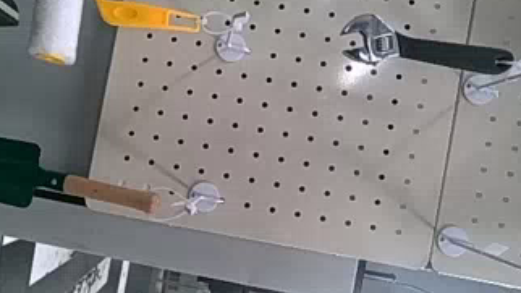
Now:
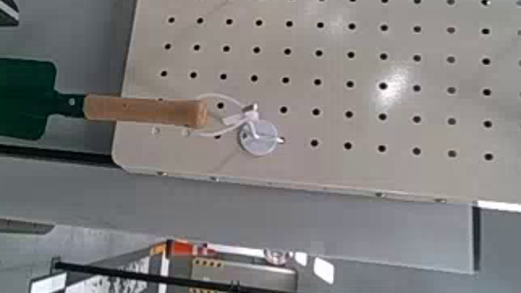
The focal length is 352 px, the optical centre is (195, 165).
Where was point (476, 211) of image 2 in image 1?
[361, 262]
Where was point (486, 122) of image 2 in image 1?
[376, 200]
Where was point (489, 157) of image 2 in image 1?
[373, 228]
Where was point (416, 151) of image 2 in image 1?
[322, 218]
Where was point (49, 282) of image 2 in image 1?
hidden
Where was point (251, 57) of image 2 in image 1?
[205, 127]
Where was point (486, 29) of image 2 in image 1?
[391, 125]
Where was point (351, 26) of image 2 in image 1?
[289, 109]
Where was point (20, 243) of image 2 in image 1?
out of view
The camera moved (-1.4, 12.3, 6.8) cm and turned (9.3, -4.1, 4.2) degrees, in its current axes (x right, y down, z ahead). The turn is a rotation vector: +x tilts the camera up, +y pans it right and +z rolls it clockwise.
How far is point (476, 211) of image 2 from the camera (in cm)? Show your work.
In image 1: (361, 262)
Lens distortion: small
Corrected for the turn = (361, 262) rotated by (-9.3, 4.1, -4.2) degrees = (414, 317)
Disparity in y = 317 − 211 = 106 px
Pixels from centre = 317 − 165 = 152 px
Depth = (focal length × move down − pixels from centre × move ahead) ÷ disparity = (352 × 12.3 − 152 × 6.8) ÷ 106 = (4329.6 − 1033.6) ÷ 106 = 3296 ÷ 106 = 31.1 cm
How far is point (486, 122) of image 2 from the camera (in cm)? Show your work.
In image 1: (376, 200)
Lens distortion: small
Corrected for the turn = (376, 200) rotated by (-9.3, 4.1, -4.2) degrees = (419, 246)
Disparity in y = 246 − 122 = 124 px
Pixels from centre = 246 − 165 = 81 px
Depth = (focal length × move down − pixels from centre × move ahead) ÷ disparity = (352 × 12.3 − 81 × 6.8) ÷ 124 = (4329.6 − 550.8) ÷ 124 = 3778.8 ÷ 124 = 30.5 cm
